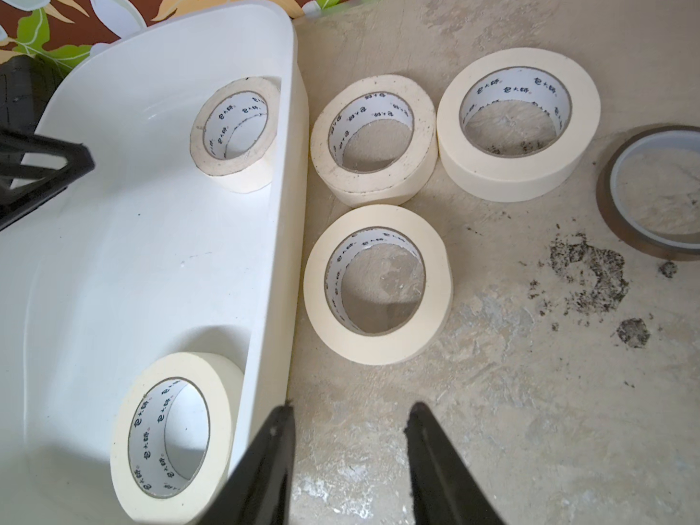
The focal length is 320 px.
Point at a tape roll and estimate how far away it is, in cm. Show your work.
Location: (538, 77)
Edges: (450, 85), (578, 160)
Span in the image = sqrt((578 - 450)^2 + (160 - 85)^2) = 148 px
Actual span ≈ 11.6 cm
Distance from the camera = focal length * actual span / span in the image = 320 * 11.6 / 148 = 25.1 cm
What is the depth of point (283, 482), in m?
0.082
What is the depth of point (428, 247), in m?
0.245
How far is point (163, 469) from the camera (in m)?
0.275
